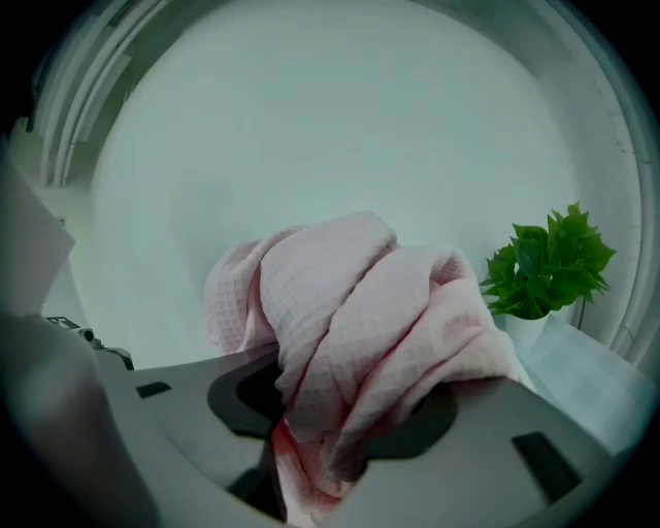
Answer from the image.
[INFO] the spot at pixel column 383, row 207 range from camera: 29.2cm
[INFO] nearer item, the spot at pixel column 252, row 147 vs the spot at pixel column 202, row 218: The spot at pixel column 252, row 147
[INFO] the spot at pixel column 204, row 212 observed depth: 33.4cm
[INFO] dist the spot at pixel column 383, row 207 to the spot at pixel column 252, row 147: 33.0cm
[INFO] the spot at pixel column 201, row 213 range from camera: 33.5cm
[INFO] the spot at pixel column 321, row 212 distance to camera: 30.9cm
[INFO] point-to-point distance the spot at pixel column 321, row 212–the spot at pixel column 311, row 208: 2.2cm
